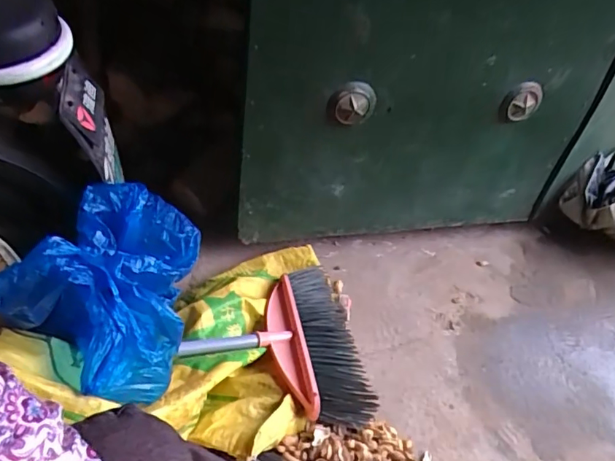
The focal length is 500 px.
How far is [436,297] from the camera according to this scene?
106.9cm

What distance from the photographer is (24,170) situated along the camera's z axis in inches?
29.81

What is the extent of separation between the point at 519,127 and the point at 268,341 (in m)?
0.659

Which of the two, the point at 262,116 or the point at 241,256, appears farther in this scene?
the point at 241,256

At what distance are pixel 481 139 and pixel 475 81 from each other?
0.146 meters

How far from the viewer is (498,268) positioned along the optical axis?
115.4 cm

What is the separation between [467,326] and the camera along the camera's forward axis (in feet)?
3.316

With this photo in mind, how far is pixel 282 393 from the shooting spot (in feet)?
2.524

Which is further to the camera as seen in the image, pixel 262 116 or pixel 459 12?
pixel 262 116

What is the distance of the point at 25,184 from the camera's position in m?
0.777

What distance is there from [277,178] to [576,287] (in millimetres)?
702

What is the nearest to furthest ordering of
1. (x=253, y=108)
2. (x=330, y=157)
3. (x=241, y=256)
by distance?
(x=253, y=108) < (x=330, y=157) < (x=241, y=256)

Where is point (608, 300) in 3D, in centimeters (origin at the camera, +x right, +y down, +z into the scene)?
(65.1, 15.3, 109.4)

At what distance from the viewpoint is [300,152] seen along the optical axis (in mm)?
980

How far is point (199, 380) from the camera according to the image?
68.1cm

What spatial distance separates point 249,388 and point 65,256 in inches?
14.80

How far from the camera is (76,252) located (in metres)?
0.558

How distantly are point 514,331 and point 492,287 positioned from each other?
12.7cm

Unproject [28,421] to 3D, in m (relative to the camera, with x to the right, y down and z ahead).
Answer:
(-0.155, 0.106, 0.273)

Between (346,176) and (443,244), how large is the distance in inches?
13.23

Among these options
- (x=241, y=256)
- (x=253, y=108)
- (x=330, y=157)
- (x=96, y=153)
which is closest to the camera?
(x=96, y=153)

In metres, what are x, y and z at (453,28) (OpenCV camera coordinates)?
(0.242, -0.335, 0.832)
